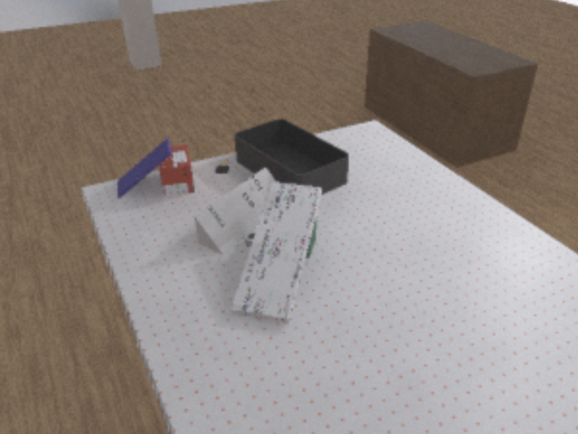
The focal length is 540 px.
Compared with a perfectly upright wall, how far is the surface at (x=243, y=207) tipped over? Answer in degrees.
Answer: 44
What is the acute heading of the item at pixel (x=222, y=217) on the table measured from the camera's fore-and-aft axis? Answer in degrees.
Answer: 35
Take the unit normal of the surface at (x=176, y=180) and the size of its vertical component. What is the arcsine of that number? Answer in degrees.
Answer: 0
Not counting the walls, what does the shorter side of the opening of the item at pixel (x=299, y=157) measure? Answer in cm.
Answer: 9.6
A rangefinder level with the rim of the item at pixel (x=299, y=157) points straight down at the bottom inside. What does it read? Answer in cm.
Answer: 4.3
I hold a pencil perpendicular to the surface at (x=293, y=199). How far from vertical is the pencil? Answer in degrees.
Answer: 19
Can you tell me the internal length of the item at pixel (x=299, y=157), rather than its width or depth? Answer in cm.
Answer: 16.8
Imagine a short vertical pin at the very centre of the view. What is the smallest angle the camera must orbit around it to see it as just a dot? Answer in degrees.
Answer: 56
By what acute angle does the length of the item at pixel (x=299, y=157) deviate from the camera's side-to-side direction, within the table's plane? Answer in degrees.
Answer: 52
